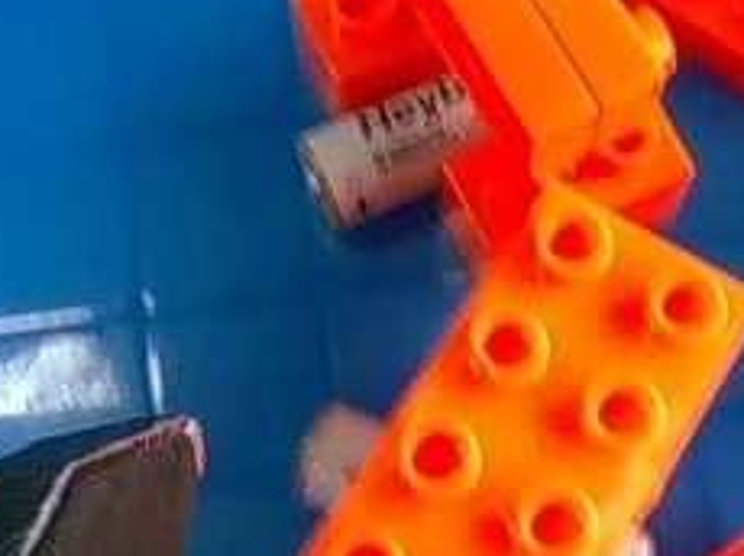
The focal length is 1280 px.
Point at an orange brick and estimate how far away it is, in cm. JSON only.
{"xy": [538, 434], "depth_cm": 14.7}
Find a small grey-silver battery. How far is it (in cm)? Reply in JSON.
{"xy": [373, 160], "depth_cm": 17.5}
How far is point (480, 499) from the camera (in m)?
0.145
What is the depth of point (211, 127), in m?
0.187
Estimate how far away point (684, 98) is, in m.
0.194
